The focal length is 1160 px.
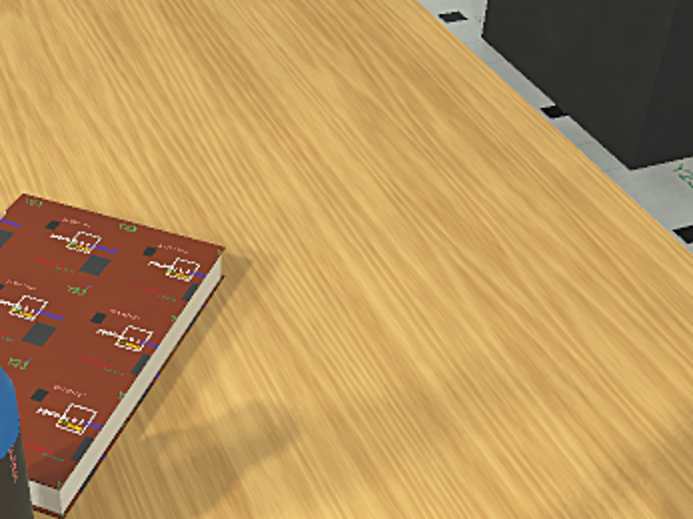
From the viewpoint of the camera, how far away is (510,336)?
61.9 cm

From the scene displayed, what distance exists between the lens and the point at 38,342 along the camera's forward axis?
1.826 feet

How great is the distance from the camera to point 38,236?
0.621m

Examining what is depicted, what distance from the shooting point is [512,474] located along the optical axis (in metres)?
0.543

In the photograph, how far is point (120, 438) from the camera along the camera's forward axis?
1.773 ft

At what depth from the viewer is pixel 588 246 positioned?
687 millimetres

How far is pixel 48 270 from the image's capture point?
23.60 inches

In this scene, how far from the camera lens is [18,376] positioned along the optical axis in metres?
0.538
